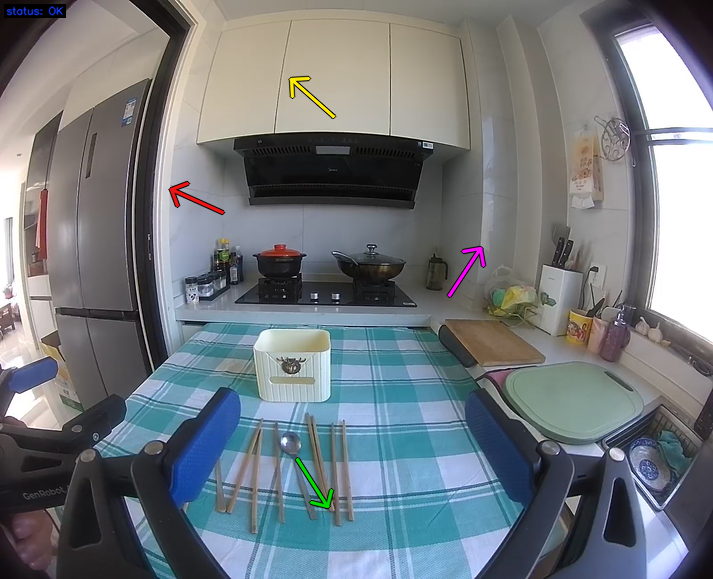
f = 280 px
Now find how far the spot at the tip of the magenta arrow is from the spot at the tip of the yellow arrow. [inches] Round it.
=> 44
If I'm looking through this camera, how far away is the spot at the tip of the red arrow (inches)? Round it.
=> 33
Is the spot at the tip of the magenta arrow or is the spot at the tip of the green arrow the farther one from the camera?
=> spot at the tip of the magenta arrow
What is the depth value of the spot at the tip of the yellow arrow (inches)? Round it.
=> 35
